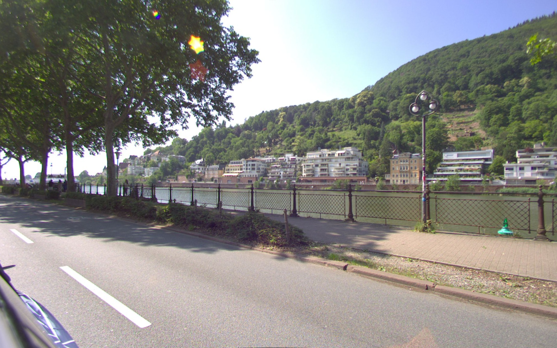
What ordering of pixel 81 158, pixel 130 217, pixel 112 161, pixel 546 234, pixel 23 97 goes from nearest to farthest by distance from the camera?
pixel 546 234, pixel 130 217, pixel 112 161, pixel 23 97, pixel 81 158

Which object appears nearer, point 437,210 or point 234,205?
point 437,210

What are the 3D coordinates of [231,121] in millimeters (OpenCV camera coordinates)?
(-3231, -3856, 22202)

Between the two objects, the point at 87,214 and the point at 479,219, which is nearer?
the point at 479,219

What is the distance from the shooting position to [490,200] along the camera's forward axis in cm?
751

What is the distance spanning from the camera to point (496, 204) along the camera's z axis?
748 centimetres

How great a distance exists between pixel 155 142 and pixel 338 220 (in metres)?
27.0

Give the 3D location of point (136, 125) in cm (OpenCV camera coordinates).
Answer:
(-1341, -447, 2821)

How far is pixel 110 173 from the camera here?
19650 millimetres

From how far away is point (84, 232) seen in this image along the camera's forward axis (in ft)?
28.6

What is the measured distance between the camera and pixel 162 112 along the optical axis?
1052 inches

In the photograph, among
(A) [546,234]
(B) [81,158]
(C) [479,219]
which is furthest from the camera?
(B) [81,158]

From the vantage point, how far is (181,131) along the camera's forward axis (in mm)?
25043

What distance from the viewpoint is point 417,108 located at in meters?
8.43

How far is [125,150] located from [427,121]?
136ft

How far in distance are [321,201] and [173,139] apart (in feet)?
77.1

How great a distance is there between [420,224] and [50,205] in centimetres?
2269

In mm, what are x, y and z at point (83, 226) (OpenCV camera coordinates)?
(-6601, 1793, 10001)

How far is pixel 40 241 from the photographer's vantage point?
709cm

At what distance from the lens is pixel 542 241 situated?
6682 mm

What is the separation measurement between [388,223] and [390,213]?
14.9 inches

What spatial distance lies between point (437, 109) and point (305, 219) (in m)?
5.62
